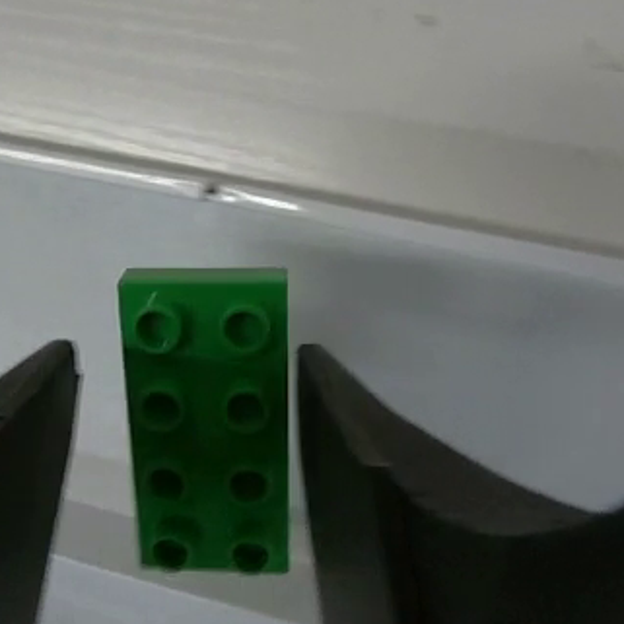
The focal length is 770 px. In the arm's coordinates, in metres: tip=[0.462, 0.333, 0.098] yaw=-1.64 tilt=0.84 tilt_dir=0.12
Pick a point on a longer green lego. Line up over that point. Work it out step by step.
Longer green lego: pixel (203, 327)
Where the gripper would land: (183, 360)
Offset right in the picture: about 0.005 m
Offset up in the picture: about 0.007 m
Picture right, in the arm's axes = (cos(yaw), sin(yaw)) = (cos(-1.64), sin(-1.64)) = (-0.069, -0.998)
Picture up, in the arm's axes = (-sin(yaw), cos(yaw)) = (0.998, -0.069)
Move = offset right * picture right + offset up * picture up = 0.005 * (-0.069, -0.998) + 0.007 * (0.998, -0.069) = (0.007, -0.005) m
New position = tip + move = (0.462, 0.333) + (0.007, -0.005) = (0.469, 0.328) m
Distance to move = sqrt(0.007^2 + (-0.005)^2) = 0.009 m
Lined up before moving (within 0.02 m)? 0.009 < 0.02, so yes
